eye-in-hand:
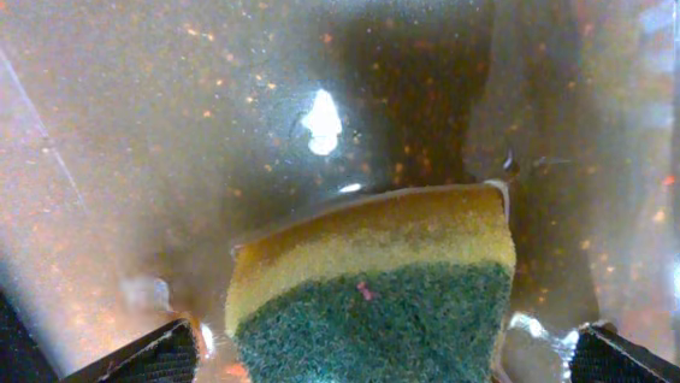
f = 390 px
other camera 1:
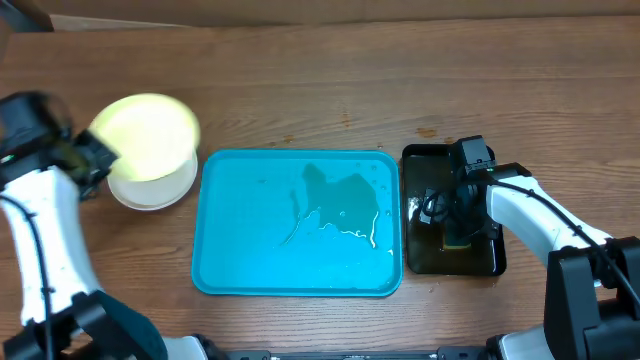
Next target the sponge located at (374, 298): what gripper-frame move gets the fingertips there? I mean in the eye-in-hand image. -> Head 0.001 m left, 0.025 m up and 0.015 m back.
